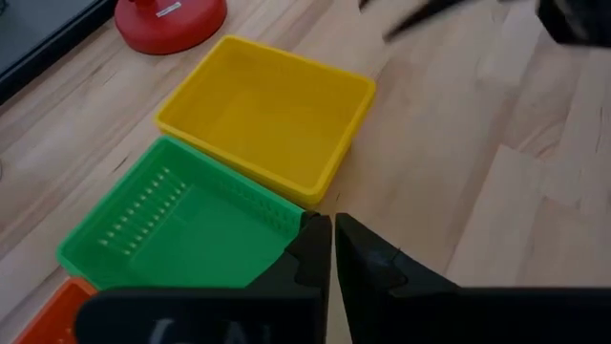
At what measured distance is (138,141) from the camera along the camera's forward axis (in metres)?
0.34

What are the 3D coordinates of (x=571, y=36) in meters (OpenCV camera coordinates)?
(0.137, -0.072, 0.159)

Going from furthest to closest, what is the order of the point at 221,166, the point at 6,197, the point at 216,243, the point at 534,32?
1. the point at 534,32
2. the point at 6,197
3. the point at 216,243
4. the point at 221,166

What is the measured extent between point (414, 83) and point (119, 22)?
0.38 meters

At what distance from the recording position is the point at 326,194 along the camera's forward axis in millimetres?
300

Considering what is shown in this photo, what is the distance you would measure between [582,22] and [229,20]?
391 millimetres

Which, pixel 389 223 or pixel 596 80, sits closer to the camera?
pixel 389 223

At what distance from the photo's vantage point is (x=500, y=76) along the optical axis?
351 mm

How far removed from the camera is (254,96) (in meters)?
0.35

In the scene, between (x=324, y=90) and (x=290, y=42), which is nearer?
(x=324, y=90)

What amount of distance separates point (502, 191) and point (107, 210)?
1.120 ft

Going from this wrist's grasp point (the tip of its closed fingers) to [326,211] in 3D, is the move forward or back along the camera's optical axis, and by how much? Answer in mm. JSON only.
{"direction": "forward", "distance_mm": 182}

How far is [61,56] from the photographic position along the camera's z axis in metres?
0.41

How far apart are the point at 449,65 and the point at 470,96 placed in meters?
0.05

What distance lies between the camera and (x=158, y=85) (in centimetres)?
37.7

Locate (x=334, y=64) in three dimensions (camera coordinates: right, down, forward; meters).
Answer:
(0.032, -0.134, 0.374)

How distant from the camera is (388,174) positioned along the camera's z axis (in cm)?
30.5

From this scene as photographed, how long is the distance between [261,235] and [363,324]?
0.21m

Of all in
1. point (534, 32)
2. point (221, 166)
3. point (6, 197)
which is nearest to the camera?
point (221, 166)

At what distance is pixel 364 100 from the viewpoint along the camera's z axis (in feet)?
0.89

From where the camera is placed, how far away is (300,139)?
0.33 metres

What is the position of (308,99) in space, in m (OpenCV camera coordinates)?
(0.001, -0.080, 0.329)

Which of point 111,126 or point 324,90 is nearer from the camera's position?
point 324,90

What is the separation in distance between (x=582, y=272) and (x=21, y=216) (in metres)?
0.52

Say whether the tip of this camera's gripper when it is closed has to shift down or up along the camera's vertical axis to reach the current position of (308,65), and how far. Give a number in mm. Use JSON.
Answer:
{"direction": "up", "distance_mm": 122}

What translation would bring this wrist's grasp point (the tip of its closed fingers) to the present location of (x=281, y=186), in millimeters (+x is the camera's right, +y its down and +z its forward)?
(-31, -10, 128)

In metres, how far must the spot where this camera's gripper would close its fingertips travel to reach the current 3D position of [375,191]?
0.20
